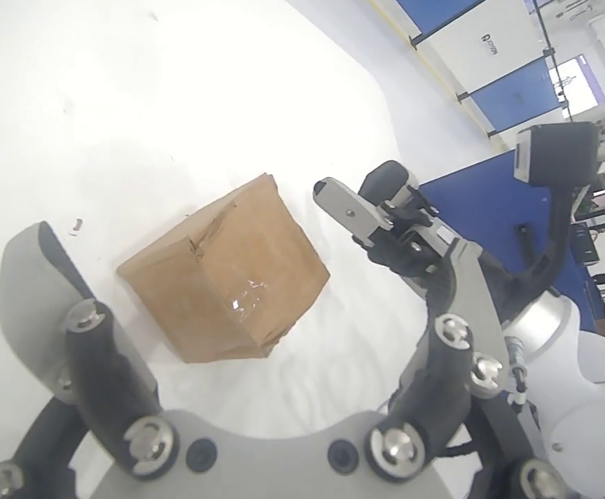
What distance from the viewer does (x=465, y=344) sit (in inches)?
3.42

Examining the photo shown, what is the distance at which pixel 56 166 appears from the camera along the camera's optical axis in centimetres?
18.8

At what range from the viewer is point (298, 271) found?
207 mm

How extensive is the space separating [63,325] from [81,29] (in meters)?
0.250

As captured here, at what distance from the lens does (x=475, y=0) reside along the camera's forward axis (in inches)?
118.38

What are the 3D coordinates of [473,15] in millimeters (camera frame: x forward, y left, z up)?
(3176, -1693, 2298)

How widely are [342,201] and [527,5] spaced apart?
173.15 inches

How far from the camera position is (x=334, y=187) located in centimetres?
21.9

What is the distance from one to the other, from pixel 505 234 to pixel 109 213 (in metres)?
0.575

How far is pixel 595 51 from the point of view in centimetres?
486.8

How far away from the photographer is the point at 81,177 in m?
0.198

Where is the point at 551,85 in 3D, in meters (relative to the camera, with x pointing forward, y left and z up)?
(4.057, -3.067, 2.003)

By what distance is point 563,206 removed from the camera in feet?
0.655

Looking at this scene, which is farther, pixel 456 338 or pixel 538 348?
pixel 538 348

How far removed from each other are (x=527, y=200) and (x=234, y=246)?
0.559 m

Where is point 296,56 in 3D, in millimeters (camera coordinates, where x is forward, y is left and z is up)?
(444, 7, 267)

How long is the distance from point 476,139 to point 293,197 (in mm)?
4866

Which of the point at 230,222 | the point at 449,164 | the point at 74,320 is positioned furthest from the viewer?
the point at 449,164

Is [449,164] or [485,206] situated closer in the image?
[485,206]

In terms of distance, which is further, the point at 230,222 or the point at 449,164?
the point at 449,164

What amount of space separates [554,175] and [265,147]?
0.247 metres

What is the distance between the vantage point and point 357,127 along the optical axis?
1.724 feet

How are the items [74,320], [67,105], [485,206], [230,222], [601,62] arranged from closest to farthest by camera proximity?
[74,320]
[230,222]
[67,105]
[485,206]
[601,62]
